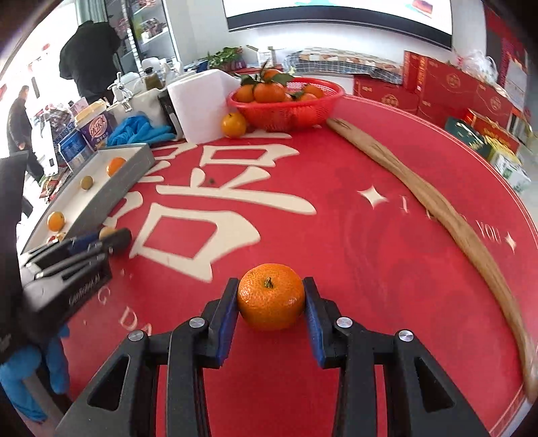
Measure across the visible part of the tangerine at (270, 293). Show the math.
Physical size: about 3.5 cm
Opposite edges: (268, 263), (274, 331)
Size in the image = sqrt((274 - 268)^2 + (331 - 263)^2) = 68 px
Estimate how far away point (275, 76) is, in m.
0.23
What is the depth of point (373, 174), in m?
0.19
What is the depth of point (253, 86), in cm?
24.9
